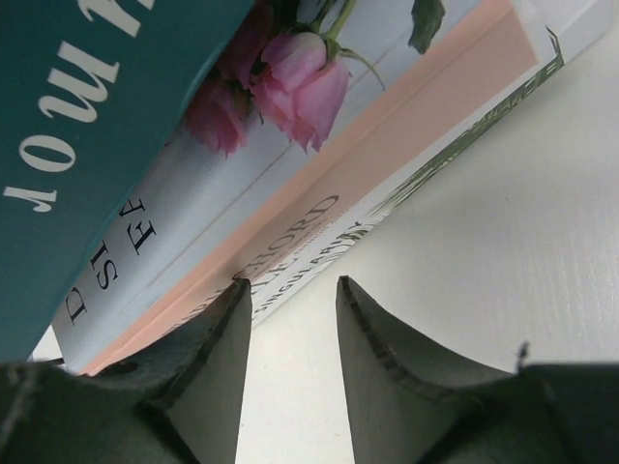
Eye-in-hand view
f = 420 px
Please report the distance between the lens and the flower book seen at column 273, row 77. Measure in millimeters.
From where the picture was taken, the flower book seen at column 273, row 77 is about 109 millimeters away.
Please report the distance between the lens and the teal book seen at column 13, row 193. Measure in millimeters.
From where the picture was taken, the teal book seen at column 13, row 193 is about 83 millimeters away.
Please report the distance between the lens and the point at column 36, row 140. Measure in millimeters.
From where the picture was taken, the point at column 36, row 140 is about 75 millimeters away.
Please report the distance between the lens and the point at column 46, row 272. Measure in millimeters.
From where the picture was taken, the point at column 46, row 272 is about 112 millimeters away.
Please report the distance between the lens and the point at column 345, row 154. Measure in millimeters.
From where the picture was taken, the point at column 345, row 154 is about 107 millimeters away.
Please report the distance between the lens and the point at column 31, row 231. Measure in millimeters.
From where the picture was taken, the point at column 31, row 231 is about 95 millimeters away.
